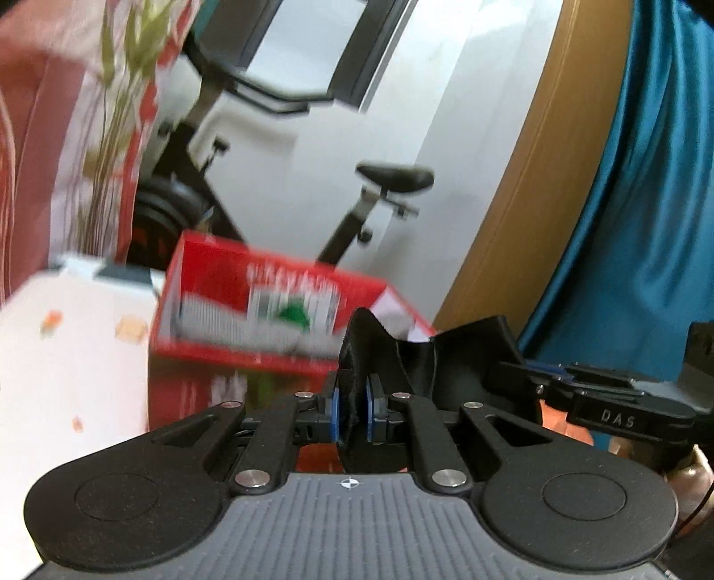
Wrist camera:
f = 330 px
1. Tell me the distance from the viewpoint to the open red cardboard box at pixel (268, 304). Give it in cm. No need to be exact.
45
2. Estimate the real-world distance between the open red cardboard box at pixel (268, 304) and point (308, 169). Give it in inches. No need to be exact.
35
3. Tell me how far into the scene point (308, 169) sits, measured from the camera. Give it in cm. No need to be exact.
118
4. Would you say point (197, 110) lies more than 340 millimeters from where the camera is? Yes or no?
Yes.
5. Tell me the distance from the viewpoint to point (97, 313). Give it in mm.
353
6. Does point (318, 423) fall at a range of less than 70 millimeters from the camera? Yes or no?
No.
